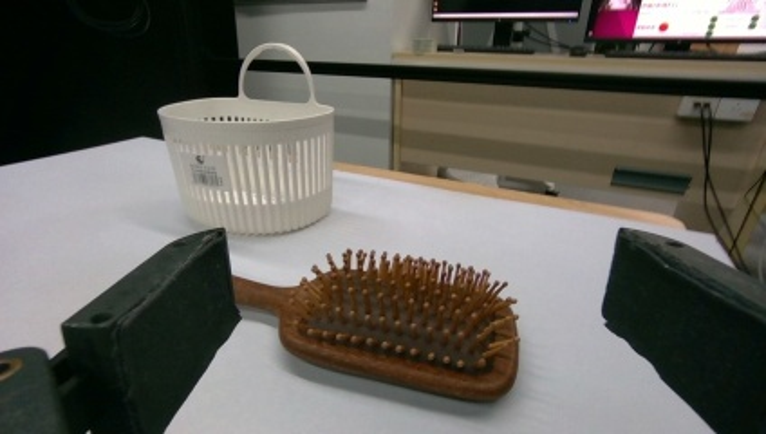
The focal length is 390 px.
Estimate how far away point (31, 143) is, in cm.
123.6
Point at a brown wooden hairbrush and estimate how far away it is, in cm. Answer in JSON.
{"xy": [403, 320], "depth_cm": 20.1}
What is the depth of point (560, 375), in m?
0.207
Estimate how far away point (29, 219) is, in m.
0.370
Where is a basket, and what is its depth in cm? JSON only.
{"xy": [248, 145], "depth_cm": 30.8}
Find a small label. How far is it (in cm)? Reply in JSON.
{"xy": [208, 170], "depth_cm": 32.2}
